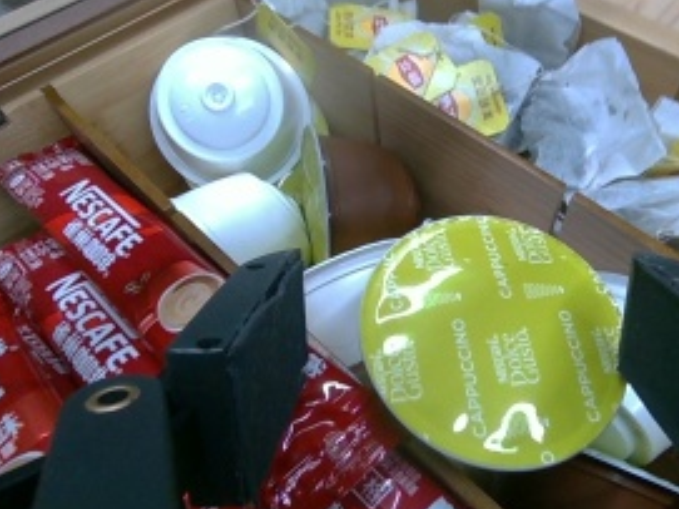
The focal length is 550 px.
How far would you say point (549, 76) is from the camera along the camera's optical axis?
0.173 m

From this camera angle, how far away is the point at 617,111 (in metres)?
0.149

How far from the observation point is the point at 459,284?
0.107 meters

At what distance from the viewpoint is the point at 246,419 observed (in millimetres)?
66

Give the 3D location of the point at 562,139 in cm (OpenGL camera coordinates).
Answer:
(6.7, 3.5, -15.6)

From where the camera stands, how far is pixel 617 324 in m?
0.093

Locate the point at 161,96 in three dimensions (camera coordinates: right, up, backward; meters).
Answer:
(-0.052, 0.047, -0.169)

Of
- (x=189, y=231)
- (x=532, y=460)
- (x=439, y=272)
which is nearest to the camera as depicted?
(x=532, y=460)

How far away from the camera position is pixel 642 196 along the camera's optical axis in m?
0.130

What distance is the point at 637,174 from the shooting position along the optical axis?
0.448 feet

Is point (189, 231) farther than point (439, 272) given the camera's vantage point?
Yes

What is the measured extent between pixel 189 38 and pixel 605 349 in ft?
0.550

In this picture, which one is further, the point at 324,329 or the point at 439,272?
the point at 324,329

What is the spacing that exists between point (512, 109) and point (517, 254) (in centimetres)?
8.2

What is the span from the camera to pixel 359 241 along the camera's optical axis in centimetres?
15.7

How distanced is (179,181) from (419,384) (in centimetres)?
14.3

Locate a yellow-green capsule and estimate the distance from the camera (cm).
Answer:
(492, 339), 9.9 cm

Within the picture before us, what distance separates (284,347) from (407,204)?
89 millimetres
